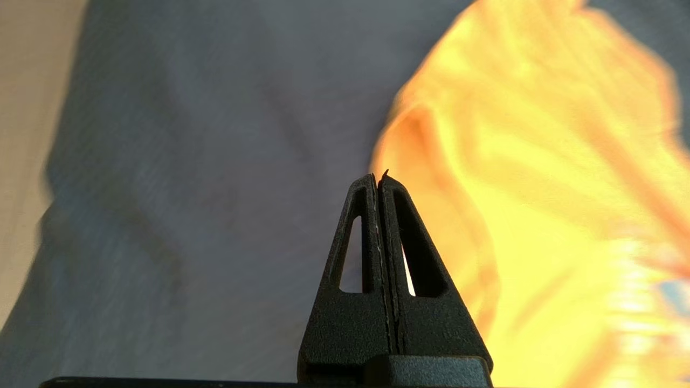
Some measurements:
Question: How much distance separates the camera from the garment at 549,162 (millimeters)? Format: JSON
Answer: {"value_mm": 218}

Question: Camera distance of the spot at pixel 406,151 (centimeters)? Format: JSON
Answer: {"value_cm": 19.7}

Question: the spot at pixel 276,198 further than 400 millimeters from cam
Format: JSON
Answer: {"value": false}

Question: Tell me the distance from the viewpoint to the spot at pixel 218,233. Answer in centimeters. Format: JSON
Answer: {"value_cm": 17.5}

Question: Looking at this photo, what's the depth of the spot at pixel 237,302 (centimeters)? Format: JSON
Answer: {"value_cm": 17.2}

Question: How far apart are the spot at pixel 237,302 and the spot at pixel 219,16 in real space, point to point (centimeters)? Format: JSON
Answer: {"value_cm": 14.7}

